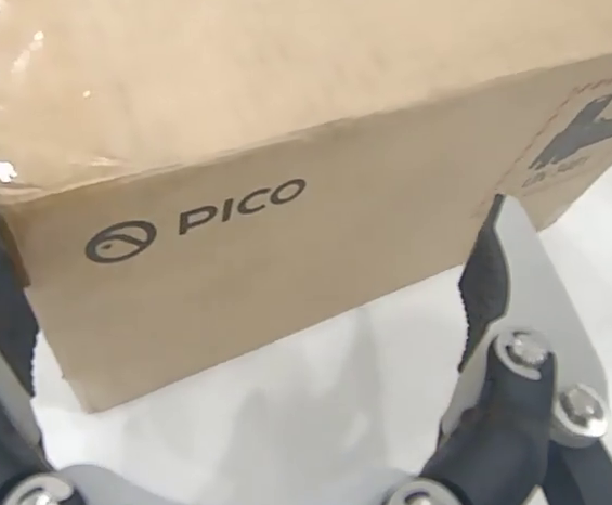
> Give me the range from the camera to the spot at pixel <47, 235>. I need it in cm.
10.9
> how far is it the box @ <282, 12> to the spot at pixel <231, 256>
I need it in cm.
7.7
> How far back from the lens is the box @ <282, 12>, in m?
0.138
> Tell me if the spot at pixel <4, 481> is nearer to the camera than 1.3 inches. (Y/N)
N
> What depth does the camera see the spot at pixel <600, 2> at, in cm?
18.1
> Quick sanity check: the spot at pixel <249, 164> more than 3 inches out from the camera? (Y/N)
Y
